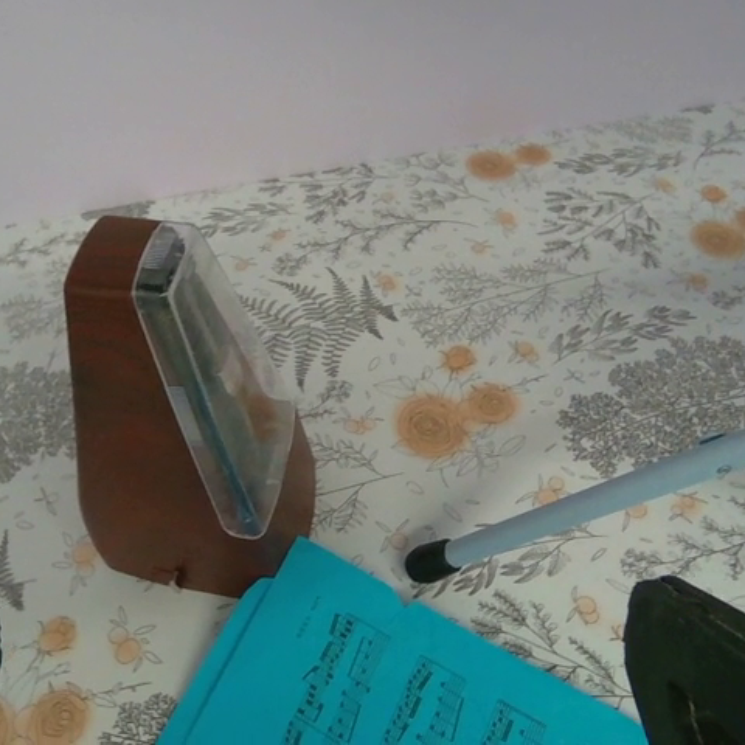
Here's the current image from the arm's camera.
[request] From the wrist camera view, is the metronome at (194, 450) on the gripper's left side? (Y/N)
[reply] Y
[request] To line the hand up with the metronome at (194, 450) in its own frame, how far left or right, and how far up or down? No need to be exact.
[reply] 0.05 meters to the left, 0.07 meters down
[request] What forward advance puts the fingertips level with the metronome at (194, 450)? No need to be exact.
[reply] 0.15 meters
